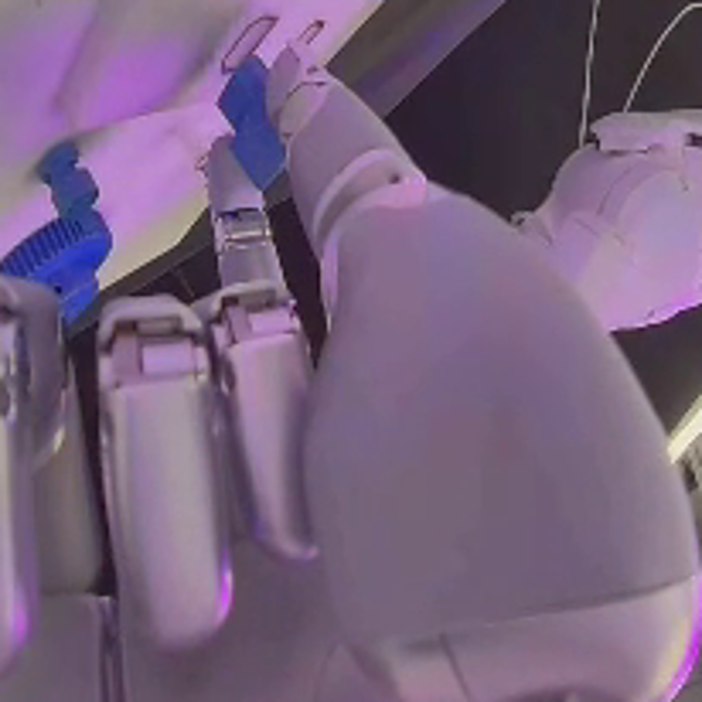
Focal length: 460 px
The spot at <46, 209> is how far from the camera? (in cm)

13.6

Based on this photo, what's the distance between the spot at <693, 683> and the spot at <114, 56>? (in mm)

3278

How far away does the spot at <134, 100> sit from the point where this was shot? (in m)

0.115

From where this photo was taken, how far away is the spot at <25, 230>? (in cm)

13.6

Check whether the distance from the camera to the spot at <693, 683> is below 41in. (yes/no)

No

